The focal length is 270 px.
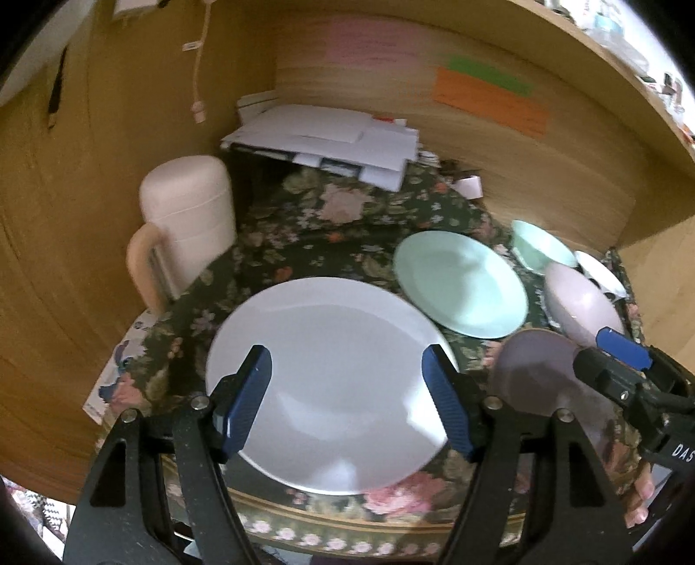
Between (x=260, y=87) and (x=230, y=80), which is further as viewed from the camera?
(x=260, y=87)

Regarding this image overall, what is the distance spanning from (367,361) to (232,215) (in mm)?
178

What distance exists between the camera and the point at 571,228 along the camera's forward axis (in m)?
0.406

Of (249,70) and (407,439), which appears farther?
(249,70)

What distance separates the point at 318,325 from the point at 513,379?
19.9 cm

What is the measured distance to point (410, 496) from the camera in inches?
5.67

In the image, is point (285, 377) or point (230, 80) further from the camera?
point (230, 80)

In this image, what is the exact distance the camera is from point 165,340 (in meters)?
0.161

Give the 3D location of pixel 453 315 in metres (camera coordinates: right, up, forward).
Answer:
(0.117, -0.039, 0.279)

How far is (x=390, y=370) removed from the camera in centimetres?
21.6

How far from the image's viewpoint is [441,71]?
0.978 ft

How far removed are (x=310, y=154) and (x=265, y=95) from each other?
201 millimetres

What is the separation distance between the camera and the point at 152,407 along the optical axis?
0.141 metres

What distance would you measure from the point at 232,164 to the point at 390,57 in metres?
0.286

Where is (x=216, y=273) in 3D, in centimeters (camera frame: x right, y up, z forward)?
(-11.2, 0.6, 20.8)

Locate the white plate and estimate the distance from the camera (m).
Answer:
(330, 383), 0.203 m

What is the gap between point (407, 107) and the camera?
0.352 m

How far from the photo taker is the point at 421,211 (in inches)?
13.02
